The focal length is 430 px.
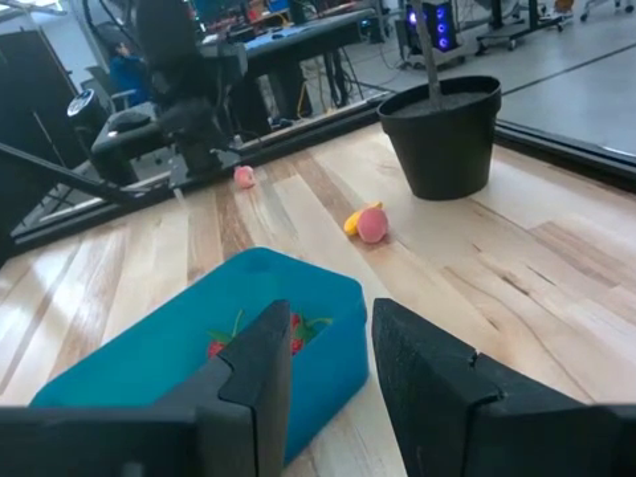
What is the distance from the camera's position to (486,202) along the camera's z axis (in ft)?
1.438

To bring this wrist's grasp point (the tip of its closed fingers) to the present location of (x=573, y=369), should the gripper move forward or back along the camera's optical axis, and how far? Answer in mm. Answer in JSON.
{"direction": "forward", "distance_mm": 146}

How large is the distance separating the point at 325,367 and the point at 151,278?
1.032ft

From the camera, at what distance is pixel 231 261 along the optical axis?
1.080 feet

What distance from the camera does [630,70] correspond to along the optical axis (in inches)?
116.98

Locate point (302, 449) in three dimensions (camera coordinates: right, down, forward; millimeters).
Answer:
(-9, 125, 252)

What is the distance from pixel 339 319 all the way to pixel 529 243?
207 millimetres

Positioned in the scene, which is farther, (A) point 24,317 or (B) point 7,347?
(A) point 24,317

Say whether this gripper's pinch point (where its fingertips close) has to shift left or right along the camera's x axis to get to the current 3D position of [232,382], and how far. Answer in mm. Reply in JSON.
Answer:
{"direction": "left", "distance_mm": 17}

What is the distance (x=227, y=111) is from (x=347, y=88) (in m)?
1.096

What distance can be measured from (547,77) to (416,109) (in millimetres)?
3450

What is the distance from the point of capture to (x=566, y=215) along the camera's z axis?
15.11 inches

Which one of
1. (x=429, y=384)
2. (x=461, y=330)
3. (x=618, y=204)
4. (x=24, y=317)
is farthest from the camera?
(x=24, y=317)

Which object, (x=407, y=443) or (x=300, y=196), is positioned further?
(x=300, y=196)

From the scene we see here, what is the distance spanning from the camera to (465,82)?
479mm

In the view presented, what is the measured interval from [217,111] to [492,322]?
43.3cm

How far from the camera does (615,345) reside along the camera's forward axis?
26.2cm

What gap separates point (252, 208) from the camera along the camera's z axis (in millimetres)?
583

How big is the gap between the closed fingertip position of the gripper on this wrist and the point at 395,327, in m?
0.025

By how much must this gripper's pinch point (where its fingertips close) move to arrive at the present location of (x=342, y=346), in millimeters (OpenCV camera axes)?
(10, 44, 141)

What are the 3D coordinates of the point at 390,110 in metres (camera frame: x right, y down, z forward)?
(0.079, -0.142, 0.484)

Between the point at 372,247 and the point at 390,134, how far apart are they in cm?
12.0

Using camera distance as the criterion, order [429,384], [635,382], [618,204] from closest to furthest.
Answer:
[429,384], [635,382], [618,204]

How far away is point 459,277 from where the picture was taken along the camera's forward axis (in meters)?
0.351

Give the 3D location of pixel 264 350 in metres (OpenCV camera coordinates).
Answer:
(-0.010, 0.020, 0.075)

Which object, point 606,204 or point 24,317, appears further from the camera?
point 24,317

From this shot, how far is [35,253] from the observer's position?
2.201ft
